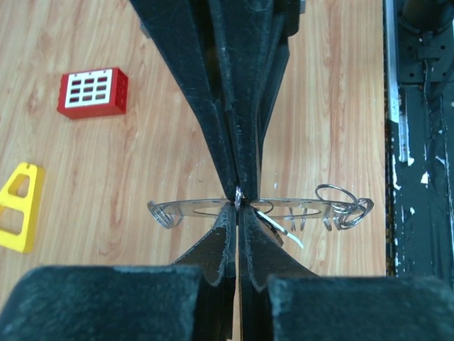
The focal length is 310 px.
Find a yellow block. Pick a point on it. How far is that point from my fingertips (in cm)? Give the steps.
Where the fingertips would meet: at (238, 209), depth: about 14.9 cm
Yellow block: at (19, 241), depth: about 43.7 cm
Forward = object depth - fingertip depth = 43.7 - 14.9 = 28.8 cm
Right of the fingertips: about -31.7 cm
Down from the fingertips: about 8.1 cm
Distance = sqrt(forward^2 + right^2 + down^2) = sqrt(28.8^2 + (-31.7)^2 + 8.1^2) = 43.6 cm
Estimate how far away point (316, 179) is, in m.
0.40
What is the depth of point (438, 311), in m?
0.03
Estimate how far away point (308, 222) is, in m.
0.39
